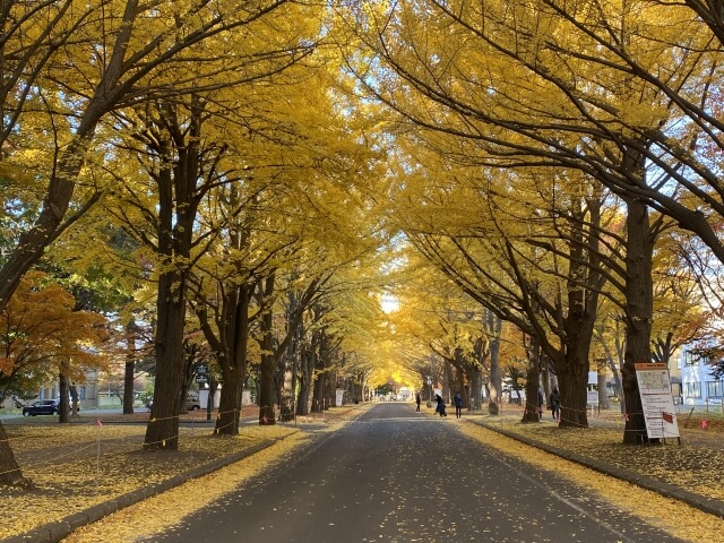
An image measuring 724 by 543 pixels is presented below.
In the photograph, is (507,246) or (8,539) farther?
(507,246)

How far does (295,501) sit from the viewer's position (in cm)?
925

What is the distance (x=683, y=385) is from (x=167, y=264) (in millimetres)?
66177

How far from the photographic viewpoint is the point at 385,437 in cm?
2305

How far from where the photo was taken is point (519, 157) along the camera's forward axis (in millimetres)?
12867

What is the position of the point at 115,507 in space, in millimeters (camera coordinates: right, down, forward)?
(-3081, 2953, 8219)

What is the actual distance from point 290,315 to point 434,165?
51.9ft

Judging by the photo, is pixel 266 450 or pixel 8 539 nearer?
pixel 8 539

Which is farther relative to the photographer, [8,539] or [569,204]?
[569,204]

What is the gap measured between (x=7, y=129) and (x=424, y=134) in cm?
724

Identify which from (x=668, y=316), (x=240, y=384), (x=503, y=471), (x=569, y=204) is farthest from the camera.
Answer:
(x=668, y=316)

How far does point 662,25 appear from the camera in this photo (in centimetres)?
1067

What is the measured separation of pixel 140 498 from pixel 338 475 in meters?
4.14

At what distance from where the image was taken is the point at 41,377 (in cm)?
2530

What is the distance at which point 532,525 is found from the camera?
739 cm

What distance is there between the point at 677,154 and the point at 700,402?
58.3 meters

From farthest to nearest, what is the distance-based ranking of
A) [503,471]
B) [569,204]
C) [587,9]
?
[569,204] > [503,471] > [587,9]

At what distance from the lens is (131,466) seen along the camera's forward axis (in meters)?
11.9

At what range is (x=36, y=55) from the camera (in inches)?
380

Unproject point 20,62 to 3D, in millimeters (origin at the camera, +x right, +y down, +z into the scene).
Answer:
(-4279, -2618, 8234)

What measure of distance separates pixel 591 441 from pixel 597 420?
495 inches

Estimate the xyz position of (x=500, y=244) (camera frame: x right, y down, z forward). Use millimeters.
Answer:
(3774, -724, 17875)

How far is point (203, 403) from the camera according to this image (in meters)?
57.8
